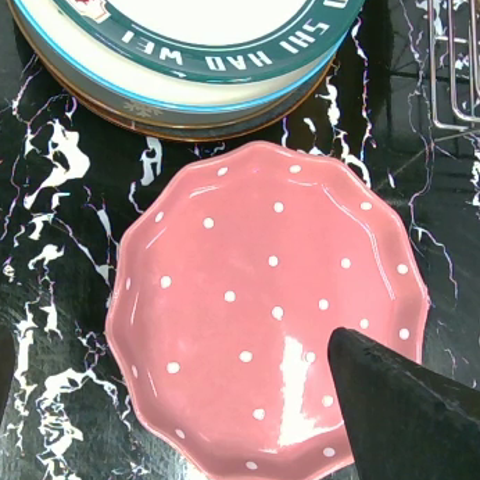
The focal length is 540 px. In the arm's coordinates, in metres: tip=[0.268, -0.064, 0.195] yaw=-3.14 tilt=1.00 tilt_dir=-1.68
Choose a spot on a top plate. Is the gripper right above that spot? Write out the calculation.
Top plate: at (203, 7)
Where the gripper would land: (129, 339)
Gap right in the picture: about 0.030 m
Gap up in the picture: about 0.171 m
Picture right, in the arm's axes = (cos(yaw), sin(yaw)) = (cos(-3.14), sin(-3.14)) = (-1.000, -0.002)
Picture up, in the arm's axes = (-sin(yaw), cos(yaw)) = (0.002, -1.000)
Move = gap right * picture right + gap up * picture up = 0.030 * (-1.000, -0.002) + 0.171 * (0.002, -1.000) = (-0.030, -0.171) m
Goal = tip + move = (0.268, -0.064) + (-0.030, -0.171) = (0.238, -0.235) m
Distance to move = sqrt((-0.030)^2 + (-0.171)^2) = 0.174 m
Lined up (within 0.02 m)? 0.174 >= 0.02, so no
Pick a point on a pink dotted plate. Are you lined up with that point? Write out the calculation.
Pink dotted plate: at (265, 250)
Where the gripper would land: (129, 339)
Gap right in the picture: about 0.081 m
Gap up in the picture: about 0.054 m
Picture right, in the arm's axes = (cos(yaw), sin(yaw)) = (cos(-3.14), sin(-3.14)) = (-1.000, -0.002)
Picture up, in the arm's axes = (-sin(yaw), cos(yaw)) = (0.002, -1.000)
Move = gap right * picture right + gap up * picture up = 0.081 * (-1.000, -0.002) + 0.054 * (0.002, -1.000) = (-0.081, -0.054) m
Goal = tip + move = (0.268, -0.064) + (-0.081, -0.054) = (0.187, -0.118) m
Distance to move = sqrt((-0.081)^2 + (-0.054)^2) = 0.097 m
Lined up (within 0.02 m)? 0.097 >= 0.02, so no
